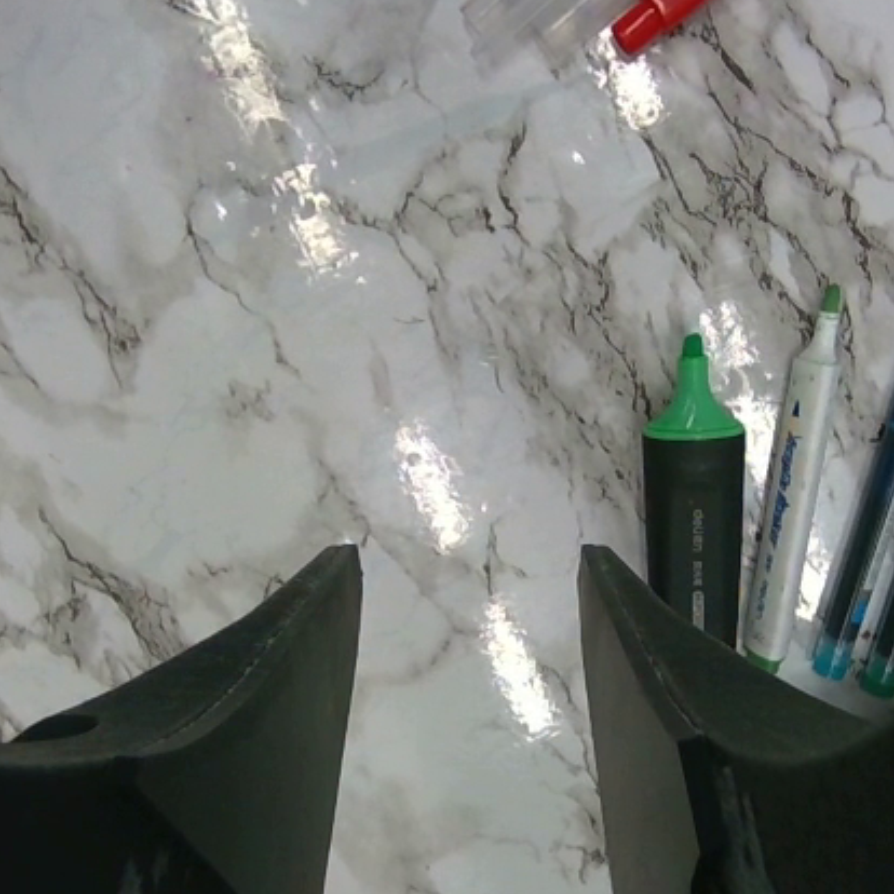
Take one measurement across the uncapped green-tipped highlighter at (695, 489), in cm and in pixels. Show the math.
True size ≈ 2.6 cm
Opposite edges: (644, 489), (743, 489)
Size in the image = 743 - 644 = 99 px
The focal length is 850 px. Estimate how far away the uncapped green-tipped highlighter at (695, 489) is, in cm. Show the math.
Distance from the camera = focal length · true size / size in the image = 850 · 2.6 / 99 = 22.3 cm
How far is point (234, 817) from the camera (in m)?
0.08
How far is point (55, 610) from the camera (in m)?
0.28
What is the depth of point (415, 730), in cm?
27.4
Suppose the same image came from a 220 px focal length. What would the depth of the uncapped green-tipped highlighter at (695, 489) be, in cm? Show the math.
Distance from the camera = focal length · true size / size in the image = 220 · 2.6 / 99 = 5.8 cm
